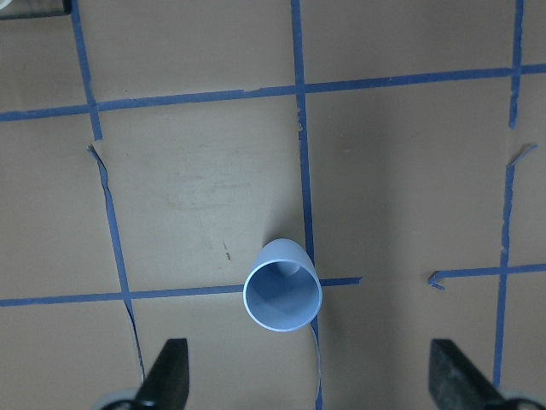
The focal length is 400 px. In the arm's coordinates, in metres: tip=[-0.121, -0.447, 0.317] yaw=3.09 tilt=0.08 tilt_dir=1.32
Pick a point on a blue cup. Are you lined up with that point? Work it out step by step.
Blue cup: pixel (283, 290)
Where the gripper would land: (291, 201)
Gap right in the picture ≈ -0.011 m
Gap up in the picture ≈ -0.103 m
Picture right, in the arm's axes = (cos(yaw), sin(yaw)) = (cos(3.09), sin(3.09)) = (-0.999, 0.052)
Picture up, in the arm's axes = (-sin(yaw), cos(yaw)) = (-0.052, -0.999)
Move = gap right * picture right + gap up * picture up = -0.011 * (-0.999, 0.052) + (-0.103) * (-0.052, -0.999) = (0.016, 0.102) m
Goal = tip + move = (-0.121, -0.447) + (0.016, 0.102) = (-0.105, -0.345) m
Distance to move = sqrt(0.016^2 + 0.102^2) = 0.103 m
Lined up (within 0.02 m)? 0.103 >= 0.02, so no
